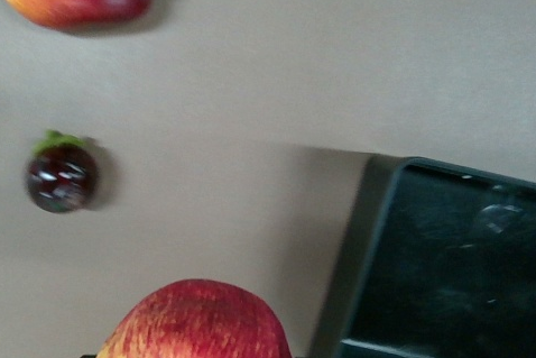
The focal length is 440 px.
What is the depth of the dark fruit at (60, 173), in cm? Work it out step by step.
Real span ≈ 5.5 cm
Edges: (31, 160), (94, 189)
Span in pixels = √((94 − 31)² + (189 − 160)²) = 69 px
Depth = focal length × real span / span in pixels = 440 × 5.5 / 69 = 35.1 cm
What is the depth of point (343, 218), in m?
0.394
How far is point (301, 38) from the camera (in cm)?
35.4
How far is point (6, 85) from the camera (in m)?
0.382
